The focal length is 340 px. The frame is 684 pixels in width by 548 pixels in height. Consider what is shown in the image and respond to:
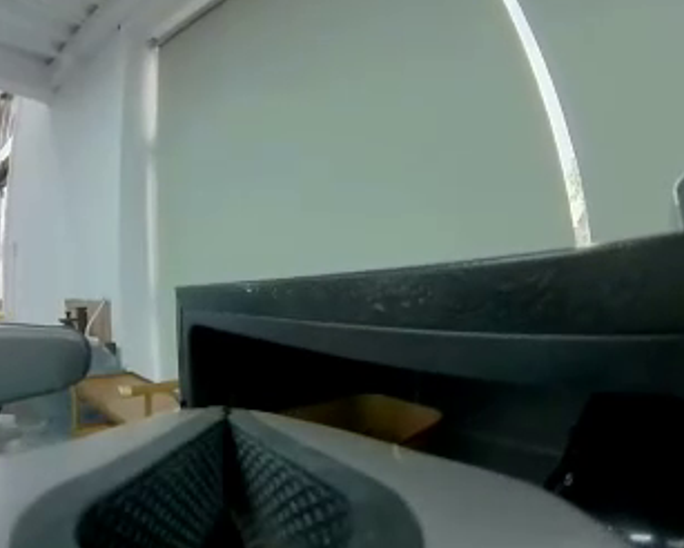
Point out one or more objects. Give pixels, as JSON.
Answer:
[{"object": "fridge", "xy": [513, 333]}]

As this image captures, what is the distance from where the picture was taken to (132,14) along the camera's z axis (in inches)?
52.43

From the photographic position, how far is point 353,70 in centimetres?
113.2

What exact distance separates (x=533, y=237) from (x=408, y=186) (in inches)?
15.70

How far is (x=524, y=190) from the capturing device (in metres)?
0.97

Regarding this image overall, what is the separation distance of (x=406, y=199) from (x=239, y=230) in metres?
0.67

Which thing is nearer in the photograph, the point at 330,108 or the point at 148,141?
the point at 330,108

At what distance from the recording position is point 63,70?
154.9 centimetres

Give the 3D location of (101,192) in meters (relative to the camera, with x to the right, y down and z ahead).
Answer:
(-1.228, -0.424, 1.407)

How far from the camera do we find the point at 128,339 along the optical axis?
1366mm

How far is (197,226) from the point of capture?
4.650 ft

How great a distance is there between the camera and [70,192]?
155.9 centimetres

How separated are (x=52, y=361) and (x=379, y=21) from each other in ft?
4.60

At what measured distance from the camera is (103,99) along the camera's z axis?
4.654 ft

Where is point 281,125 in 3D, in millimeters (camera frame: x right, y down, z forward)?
(-213, -585, 1244)

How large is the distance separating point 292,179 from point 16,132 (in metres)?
3.23

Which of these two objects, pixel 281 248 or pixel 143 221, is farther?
pixel 143 221

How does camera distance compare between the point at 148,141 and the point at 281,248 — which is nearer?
the point at 281,248
